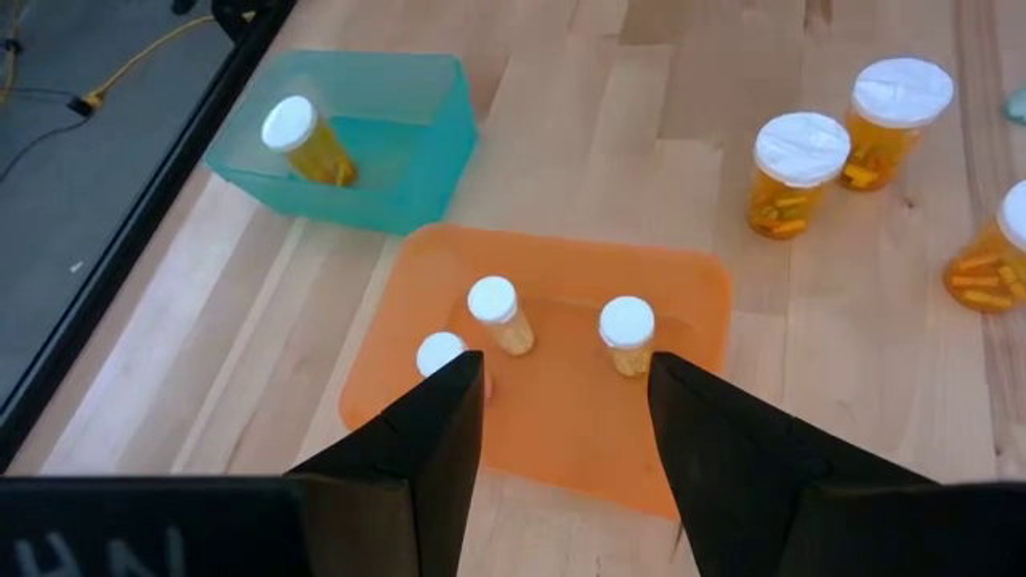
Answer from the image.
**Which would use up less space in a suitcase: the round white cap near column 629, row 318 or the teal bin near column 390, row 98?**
The round white cap

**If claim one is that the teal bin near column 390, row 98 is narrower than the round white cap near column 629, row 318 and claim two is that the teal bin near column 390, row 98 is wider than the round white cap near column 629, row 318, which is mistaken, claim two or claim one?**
Claim one

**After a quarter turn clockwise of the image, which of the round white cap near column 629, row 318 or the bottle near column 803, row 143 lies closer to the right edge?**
The bottle

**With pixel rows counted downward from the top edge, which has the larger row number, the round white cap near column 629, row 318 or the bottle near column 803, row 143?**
The round white cap

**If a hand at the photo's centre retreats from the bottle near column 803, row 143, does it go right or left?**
Left

